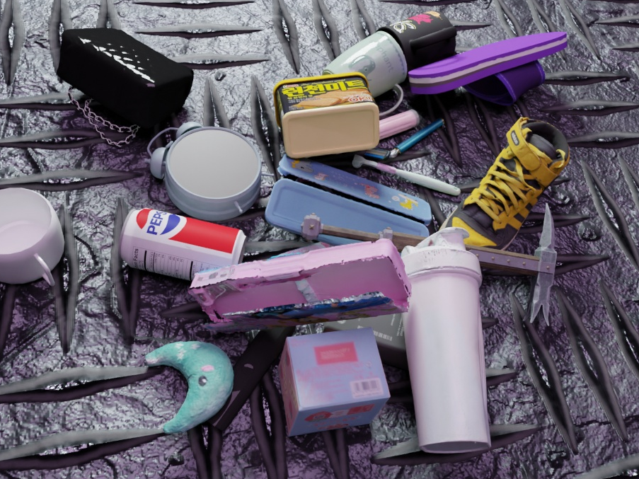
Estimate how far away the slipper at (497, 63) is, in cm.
97.7
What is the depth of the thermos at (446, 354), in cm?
67.3
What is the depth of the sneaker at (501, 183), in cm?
84.1
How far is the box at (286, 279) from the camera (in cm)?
66.2
